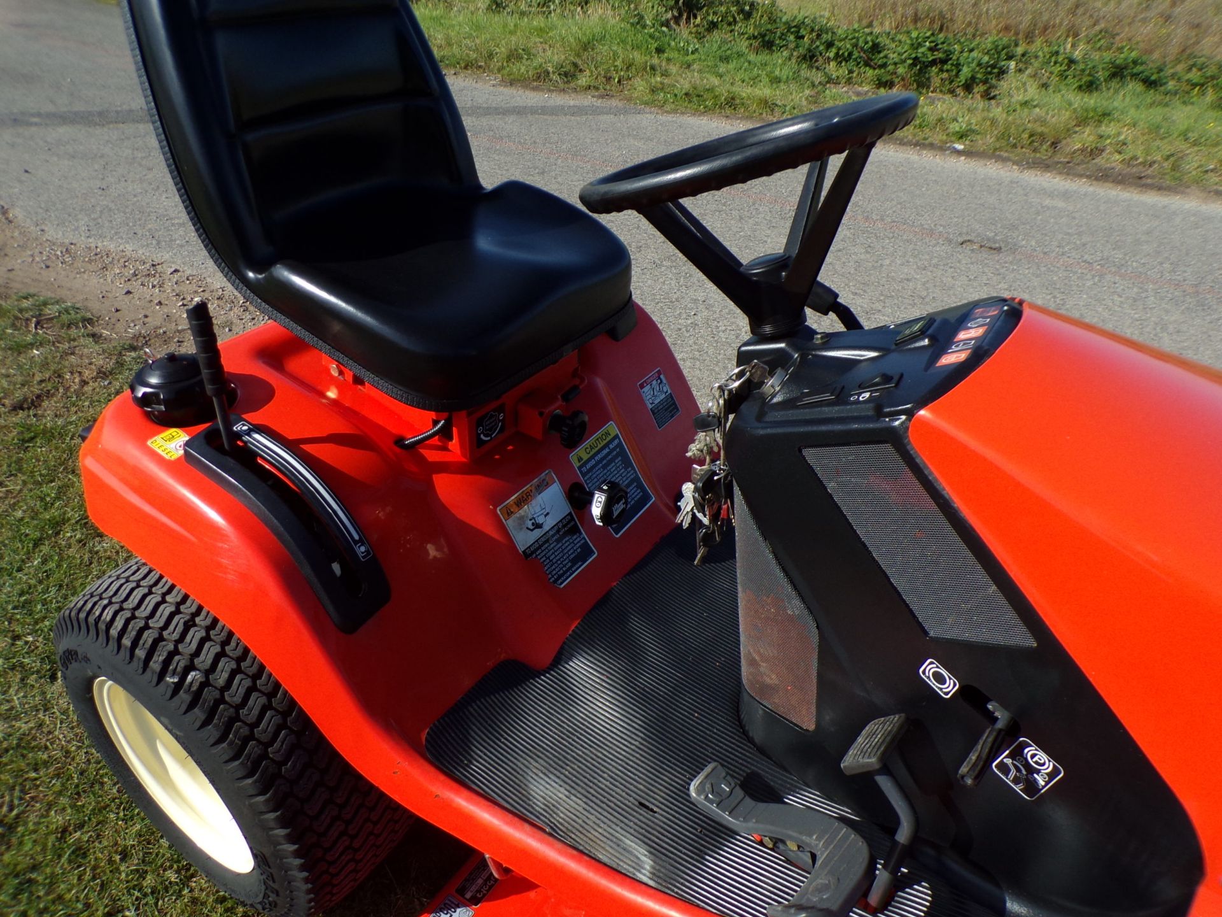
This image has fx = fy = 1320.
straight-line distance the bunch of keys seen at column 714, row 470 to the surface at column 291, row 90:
0.73 m.
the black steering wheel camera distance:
1.25 m.
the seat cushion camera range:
1.60 m.
